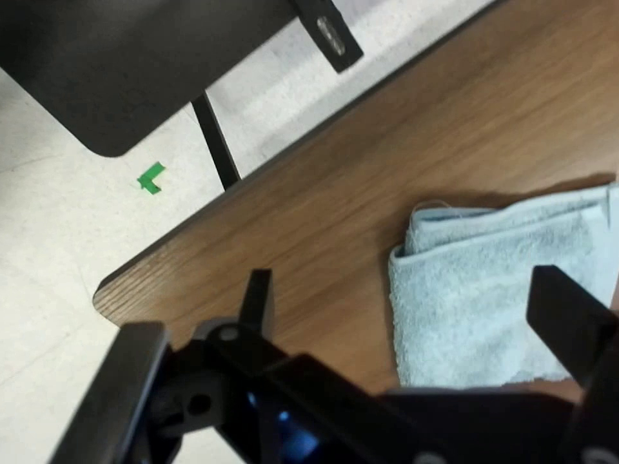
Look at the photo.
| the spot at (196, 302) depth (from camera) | 369 mm |
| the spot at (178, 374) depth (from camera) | 109 mm |
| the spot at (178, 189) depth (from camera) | 1151 mm |
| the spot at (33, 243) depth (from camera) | 1225 mm |
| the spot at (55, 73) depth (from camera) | 278 mm |
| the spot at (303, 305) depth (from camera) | 373 mm |
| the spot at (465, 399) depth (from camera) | 94 mm |
